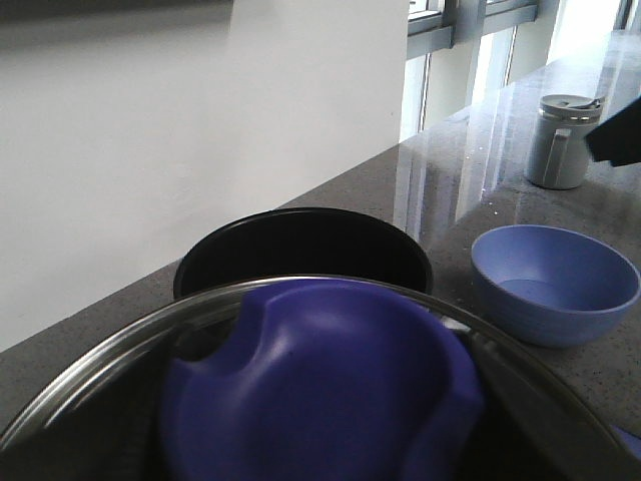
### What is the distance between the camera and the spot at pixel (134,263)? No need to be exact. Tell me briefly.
The camera is 55 centimetres from the spot at pixel (134,263).

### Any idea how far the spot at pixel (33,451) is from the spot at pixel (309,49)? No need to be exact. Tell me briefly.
Looks like 64 centimetres.

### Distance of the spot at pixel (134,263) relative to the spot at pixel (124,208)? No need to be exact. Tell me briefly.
7 centimetres or so.

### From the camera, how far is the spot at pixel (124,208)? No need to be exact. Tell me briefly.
I'd estimate 51 centimetres.

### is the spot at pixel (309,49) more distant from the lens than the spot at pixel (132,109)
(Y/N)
Y

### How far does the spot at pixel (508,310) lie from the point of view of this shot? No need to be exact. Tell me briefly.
Approximately 45 centimetres.

